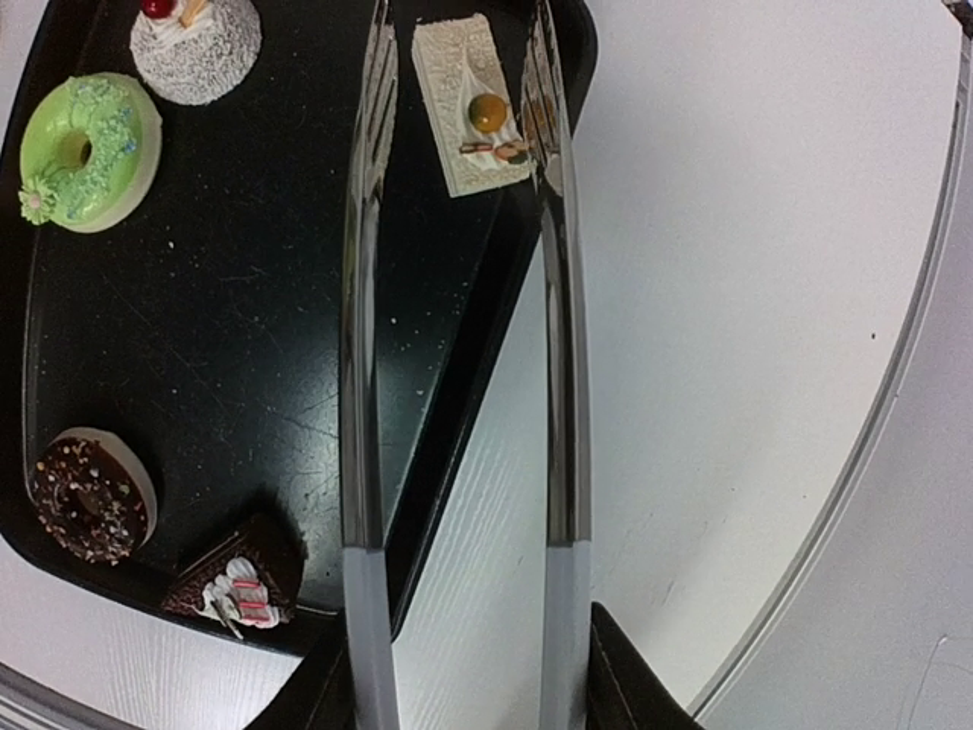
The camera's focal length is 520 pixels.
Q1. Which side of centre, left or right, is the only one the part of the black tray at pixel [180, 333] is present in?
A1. Left

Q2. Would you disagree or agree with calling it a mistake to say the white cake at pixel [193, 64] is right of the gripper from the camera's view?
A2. Agree

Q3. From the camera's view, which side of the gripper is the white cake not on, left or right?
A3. Right

